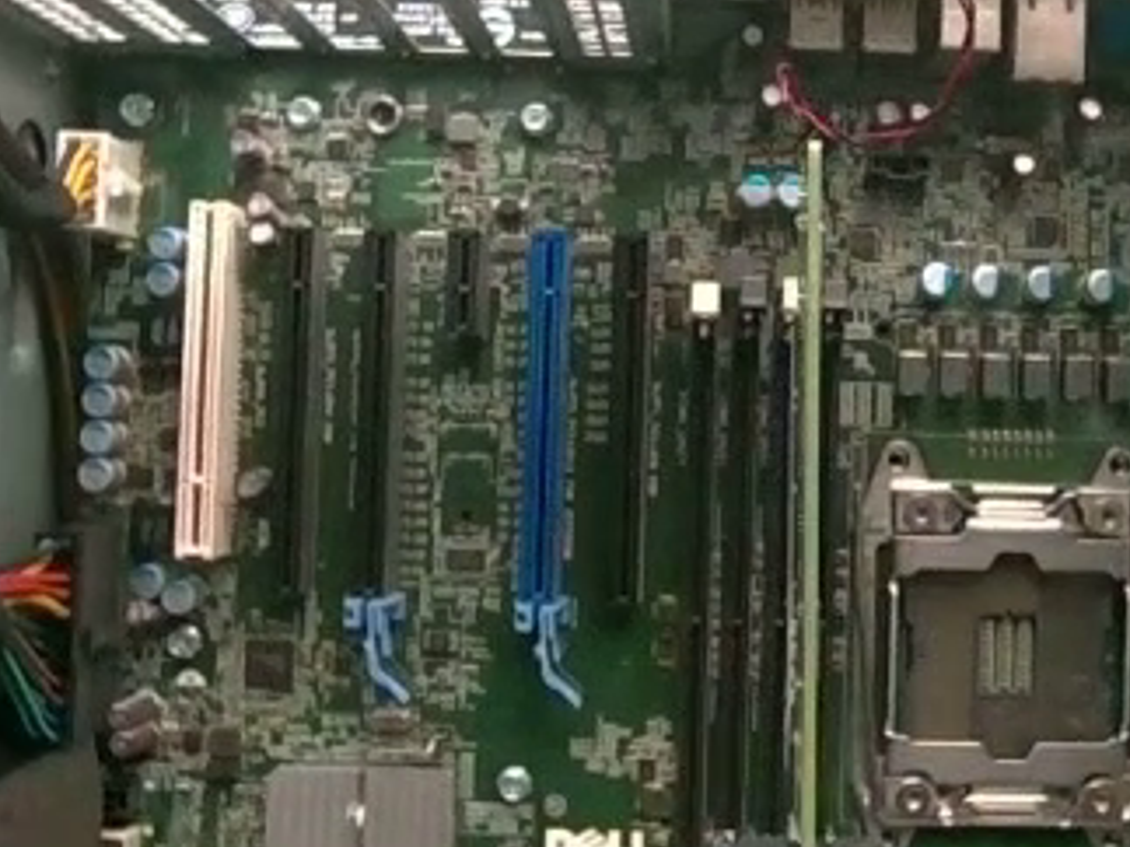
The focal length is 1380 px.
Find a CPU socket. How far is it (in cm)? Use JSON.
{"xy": [1016, 663], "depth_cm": 34.3}
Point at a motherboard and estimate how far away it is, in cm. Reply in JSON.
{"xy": [697, 477], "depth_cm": 34.5}
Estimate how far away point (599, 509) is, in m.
0.34
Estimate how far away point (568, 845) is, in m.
0.34
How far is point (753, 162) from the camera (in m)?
0.35
